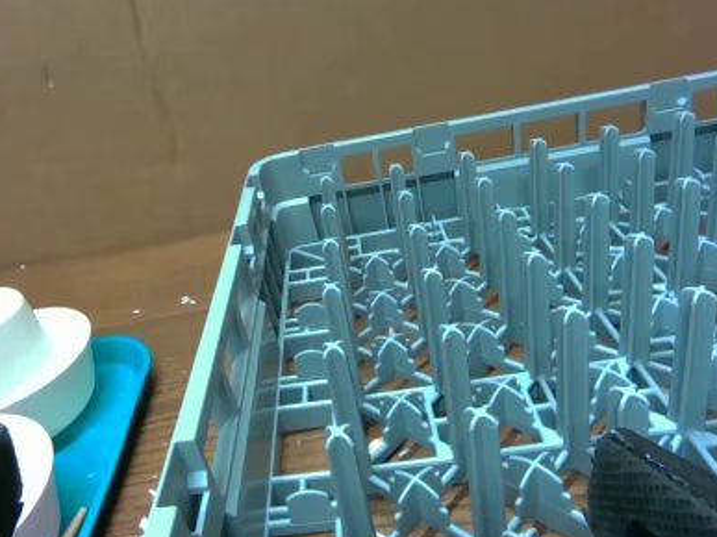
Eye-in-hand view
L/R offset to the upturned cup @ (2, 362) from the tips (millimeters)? left by 187 mm
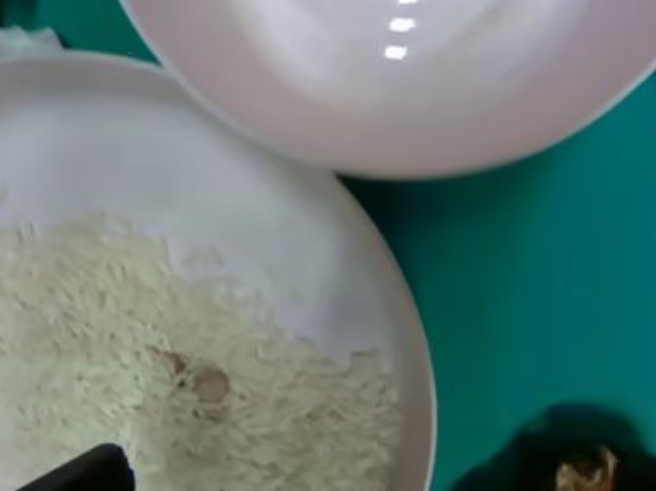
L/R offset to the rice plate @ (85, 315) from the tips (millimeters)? left by 85 mm
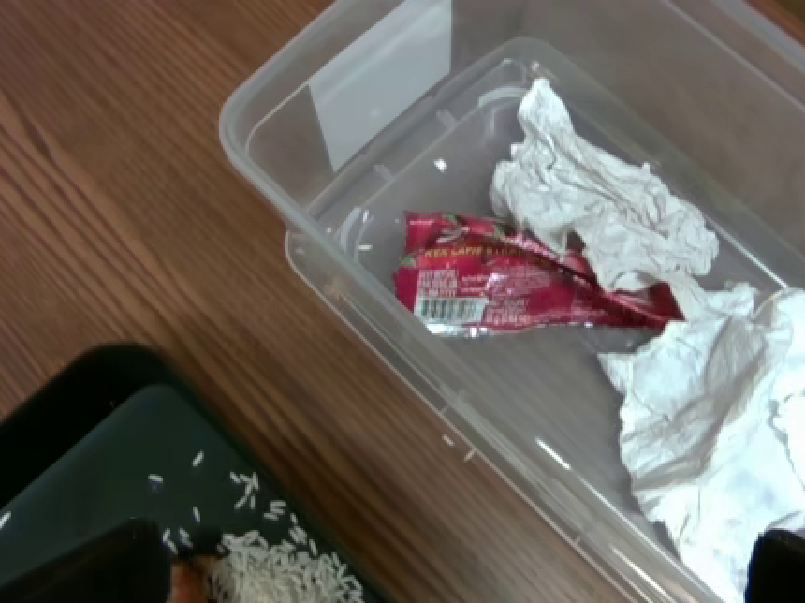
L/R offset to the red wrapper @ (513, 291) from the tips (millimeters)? right by 25 mm
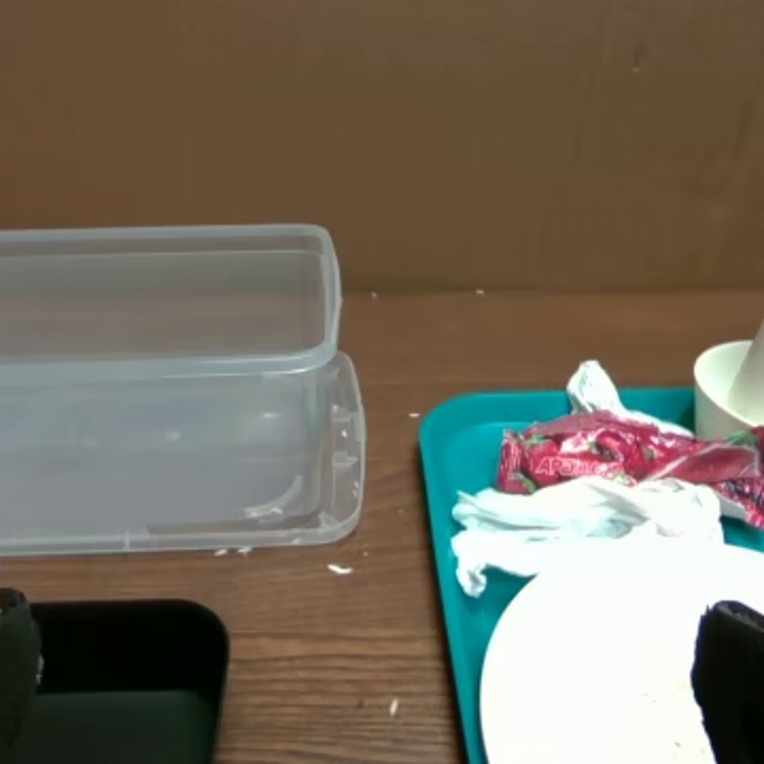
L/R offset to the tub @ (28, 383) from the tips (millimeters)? left by 147 mm
